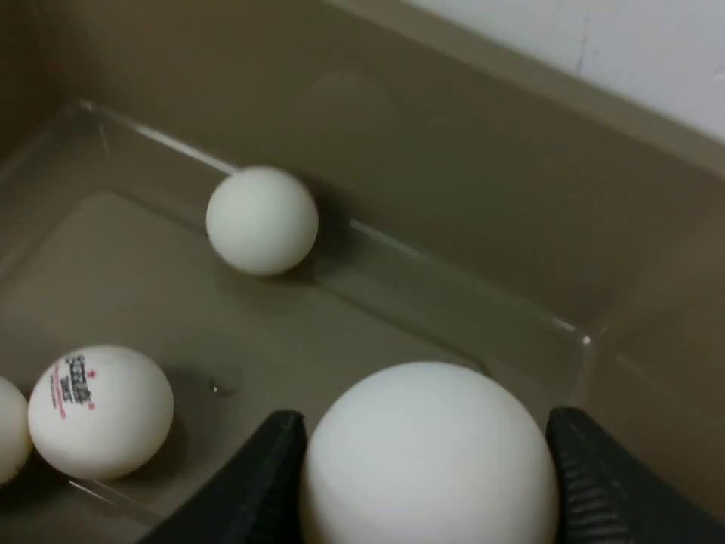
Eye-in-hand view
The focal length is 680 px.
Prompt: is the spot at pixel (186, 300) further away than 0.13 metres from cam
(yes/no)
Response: yes

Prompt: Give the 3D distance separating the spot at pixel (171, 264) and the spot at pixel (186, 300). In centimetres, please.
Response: around 1.7 centimetres

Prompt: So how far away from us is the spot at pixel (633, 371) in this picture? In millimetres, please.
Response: around 231 millimetres

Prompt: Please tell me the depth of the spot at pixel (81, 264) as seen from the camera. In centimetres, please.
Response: around 25.7 centimetres

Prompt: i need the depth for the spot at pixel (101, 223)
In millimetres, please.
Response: around 267 millimetres

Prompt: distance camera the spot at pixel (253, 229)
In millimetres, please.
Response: around 239 millimetres

